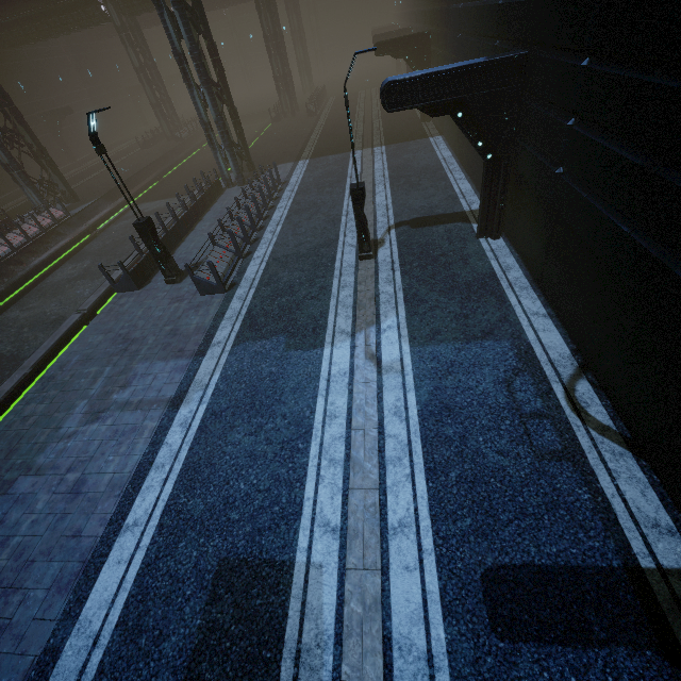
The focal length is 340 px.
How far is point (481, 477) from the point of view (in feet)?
19.8

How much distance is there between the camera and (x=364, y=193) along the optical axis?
10.5 m

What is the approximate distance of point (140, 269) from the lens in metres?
13.7

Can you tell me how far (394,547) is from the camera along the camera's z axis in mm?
5492

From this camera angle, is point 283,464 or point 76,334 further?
point 76,334

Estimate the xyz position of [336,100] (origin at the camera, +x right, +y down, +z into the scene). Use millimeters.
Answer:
(-422, -27175, 38562)

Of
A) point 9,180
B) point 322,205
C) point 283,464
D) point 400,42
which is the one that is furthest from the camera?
point 9,180

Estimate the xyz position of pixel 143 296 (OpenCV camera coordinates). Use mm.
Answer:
(-7559, -1691, 13039)

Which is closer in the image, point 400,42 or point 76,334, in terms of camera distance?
point 76,334

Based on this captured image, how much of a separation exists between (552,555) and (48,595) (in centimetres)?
829

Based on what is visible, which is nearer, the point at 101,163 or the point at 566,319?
the point at 566,319

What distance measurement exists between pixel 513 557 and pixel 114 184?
34.5 metres

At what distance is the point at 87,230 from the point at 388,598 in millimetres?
26534

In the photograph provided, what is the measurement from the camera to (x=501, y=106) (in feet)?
29.6

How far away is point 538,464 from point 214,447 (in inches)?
253

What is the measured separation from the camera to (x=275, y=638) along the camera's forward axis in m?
4.90

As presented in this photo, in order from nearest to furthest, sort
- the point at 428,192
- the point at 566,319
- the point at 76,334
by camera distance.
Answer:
the point at 566,319
the point at 76,334
the point at 428,192

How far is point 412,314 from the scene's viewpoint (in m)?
9.53

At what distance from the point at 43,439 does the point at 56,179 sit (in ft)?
80.2

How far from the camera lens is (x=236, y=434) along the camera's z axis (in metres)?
7.61

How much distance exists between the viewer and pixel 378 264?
38.8ft

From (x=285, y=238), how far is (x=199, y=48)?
11.8 meters

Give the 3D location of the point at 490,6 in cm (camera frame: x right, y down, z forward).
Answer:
(469, -1046, 1068)
